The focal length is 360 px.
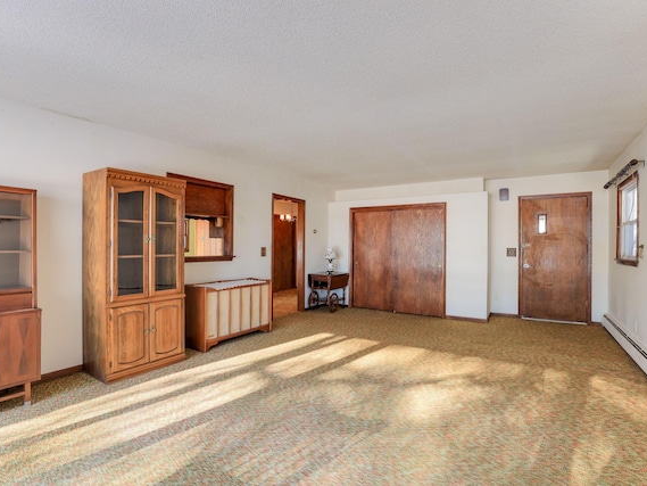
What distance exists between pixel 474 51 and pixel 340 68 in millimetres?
815

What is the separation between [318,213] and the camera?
6.73 meters

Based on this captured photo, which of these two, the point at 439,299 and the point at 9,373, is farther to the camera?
the point at 439,299

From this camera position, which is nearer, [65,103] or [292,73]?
[292,73]

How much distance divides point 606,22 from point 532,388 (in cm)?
260

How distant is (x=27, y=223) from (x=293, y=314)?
12.9ft

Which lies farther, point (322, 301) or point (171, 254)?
point (322, 301)

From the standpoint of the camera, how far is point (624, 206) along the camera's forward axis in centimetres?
442

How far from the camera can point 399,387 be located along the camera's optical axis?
3012mm

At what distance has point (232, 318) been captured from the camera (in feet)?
14.3

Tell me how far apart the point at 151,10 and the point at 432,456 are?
2.78m

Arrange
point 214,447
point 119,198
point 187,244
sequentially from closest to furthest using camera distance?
point 214,447 < point 119,198 < point 187,244

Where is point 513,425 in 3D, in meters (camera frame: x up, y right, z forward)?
(-1.21, 1.26, 2.38)

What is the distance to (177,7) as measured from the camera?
178cm

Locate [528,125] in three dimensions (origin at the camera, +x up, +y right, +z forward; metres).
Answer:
(1.09, 1.91, 3.35)

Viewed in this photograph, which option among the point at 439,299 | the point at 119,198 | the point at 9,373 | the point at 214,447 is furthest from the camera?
the point at 439,299

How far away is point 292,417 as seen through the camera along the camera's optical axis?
253 cm

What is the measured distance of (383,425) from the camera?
94.7 inches

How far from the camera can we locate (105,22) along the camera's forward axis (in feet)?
6.26

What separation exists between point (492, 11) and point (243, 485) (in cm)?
265

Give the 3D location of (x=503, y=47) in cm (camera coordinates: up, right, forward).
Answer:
(112, 103, 206)

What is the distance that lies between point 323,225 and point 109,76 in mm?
4667

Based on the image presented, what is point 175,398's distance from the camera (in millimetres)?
2823
